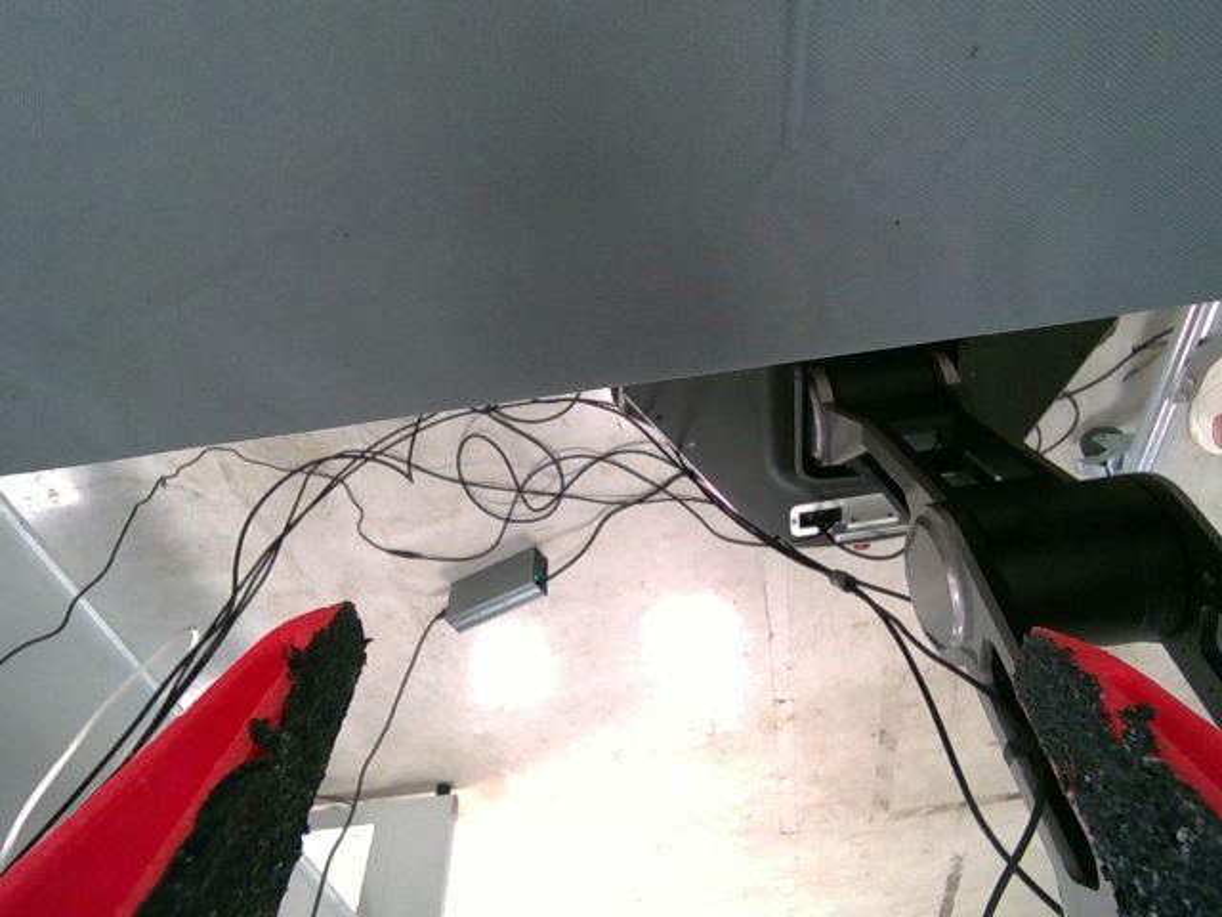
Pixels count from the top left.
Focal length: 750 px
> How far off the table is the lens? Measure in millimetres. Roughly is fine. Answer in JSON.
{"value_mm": 207}
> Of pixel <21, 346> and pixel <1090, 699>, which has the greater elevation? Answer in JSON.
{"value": "pixel <1090, 699>"}
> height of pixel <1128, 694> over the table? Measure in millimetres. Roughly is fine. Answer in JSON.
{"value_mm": 162}
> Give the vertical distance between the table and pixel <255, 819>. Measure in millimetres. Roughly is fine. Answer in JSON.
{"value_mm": 169}
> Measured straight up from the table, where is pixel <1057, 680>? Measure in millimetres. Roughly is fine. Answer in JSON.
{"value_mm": 155}
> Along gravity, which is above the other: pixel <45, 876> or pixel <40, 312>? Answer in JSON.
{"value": "pixel <45, 876>"}
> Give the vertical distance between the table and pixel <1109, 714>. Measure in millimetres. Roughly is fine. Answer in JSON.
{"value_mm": 163}
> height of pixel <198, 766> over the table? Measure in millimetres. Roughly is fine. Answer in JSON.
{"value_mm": 168}
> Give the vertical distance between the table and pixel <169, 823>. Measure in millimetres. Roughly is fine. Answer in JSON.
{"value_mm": 174}
